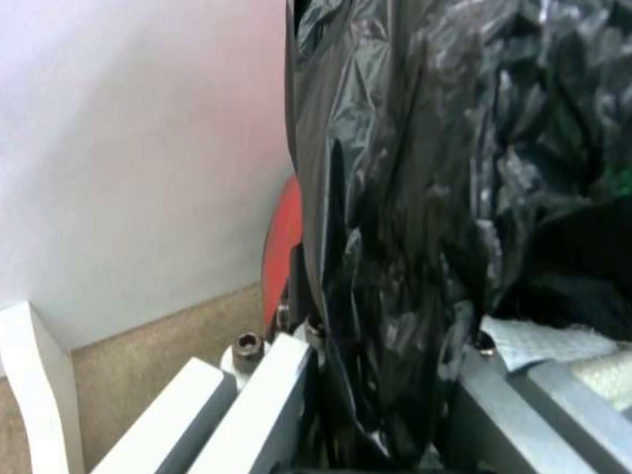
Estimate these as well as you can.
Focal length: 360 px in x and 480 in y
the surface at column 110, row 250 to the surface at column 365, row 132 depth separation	225 mm
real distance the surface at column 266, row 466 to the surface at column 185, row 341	375 mm
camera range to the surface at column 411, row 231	70 mm
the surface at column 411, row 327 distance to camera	72 mm
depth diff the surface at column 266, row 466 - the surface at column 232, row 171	-239 mm
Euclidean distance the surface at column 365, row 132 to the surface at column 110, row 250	294 mm
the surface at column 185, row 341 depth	410 mm
